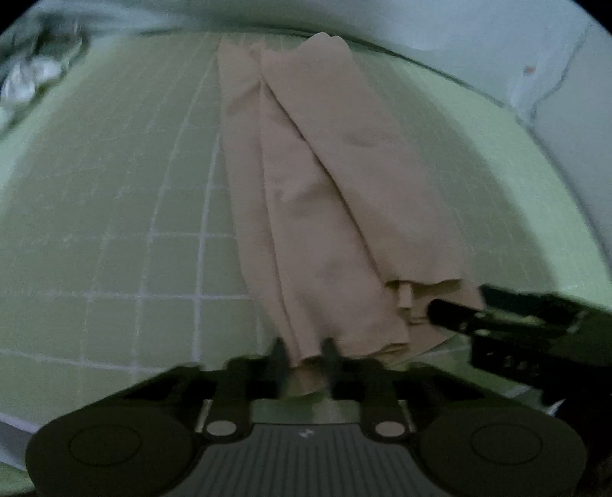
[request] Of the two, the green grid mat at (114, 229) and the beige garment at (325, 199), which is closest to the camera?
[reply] Closer: the green grid mat
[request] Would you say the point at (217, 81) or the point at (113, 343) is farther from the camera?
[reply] The point at (217, 81), I'd say.
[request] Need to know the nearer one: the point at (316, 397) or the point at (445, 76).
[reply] I'd say the point at (316, 397).
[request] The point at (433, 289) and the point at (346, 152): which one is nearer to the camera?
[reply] Closer: the point at (433, 289)
